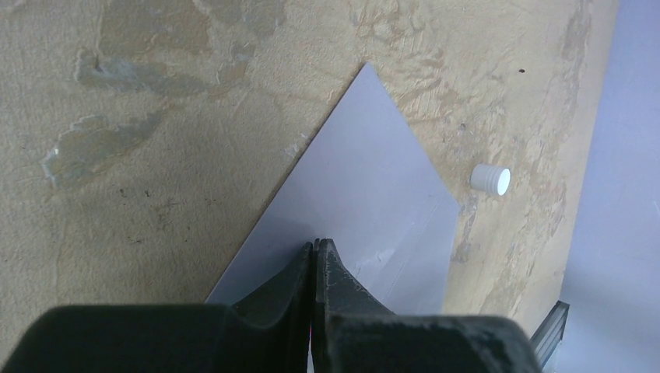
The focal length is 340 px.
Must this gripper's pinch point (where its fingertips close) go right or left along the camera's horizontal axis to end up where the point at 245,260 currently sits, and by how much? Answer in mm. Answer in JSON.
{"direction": "left", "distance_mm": 28}

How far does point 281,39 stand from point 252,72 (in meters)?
0.017

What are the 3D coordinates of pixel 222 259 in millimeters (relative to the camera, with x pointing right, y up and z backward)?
(-42, -27, -126)

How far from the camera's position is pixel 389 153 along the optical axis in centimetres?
17.6

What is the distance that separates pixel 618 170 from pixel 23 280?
62.5cm

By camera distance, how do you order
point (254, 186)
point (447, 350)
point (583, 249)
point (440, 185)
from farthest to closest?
point (583, 249) → point (440, 185) → point (254, 186) → point (447, 350)

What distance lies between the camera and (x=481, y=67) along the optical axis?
221 millimetres

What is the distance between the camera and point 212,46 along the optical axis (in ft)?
0.348

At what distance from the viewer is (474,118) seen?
230mm

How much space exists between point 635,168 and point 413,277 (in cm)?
44.7

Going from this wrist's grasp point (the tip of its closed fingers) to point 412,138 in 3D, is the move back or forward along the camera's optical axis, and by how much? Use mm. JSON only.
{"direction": "forward", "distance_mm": 39}

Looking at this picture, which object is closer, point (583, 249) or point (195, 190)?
point (195, 190)

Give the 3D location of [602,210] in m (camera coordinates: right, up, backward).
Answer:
(0.406, -0.033, -0.502)

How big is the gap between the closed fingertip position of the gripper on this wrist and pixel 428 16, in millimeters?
130

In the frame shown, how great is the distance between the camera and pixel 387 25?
15.5 centimetres

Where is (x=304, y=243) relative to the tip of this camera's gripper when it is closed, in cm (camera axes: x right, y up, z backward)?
(-0.6, 0.0, -0.2)

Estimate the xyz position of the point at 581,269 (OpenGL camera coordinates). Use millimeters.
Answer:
(410, -133, -549)

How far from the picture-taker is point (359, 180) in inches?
6.48

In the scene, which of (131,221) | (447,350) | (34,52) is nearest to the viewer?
(447,350)

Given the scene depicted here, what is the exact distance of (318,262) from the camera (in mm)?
118

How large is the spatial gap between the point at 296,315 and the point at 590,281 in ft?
2.131

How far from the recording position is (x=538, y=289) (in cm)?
45.7

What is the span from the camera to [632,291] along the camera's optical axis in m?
0.509

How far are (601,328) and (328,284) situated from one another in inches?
26.81

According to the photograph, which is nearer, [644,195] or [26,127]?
[26,127]

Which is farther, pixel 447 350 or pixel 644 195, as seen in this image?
pixel 644 195

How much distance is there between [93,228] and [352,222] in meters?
0.107
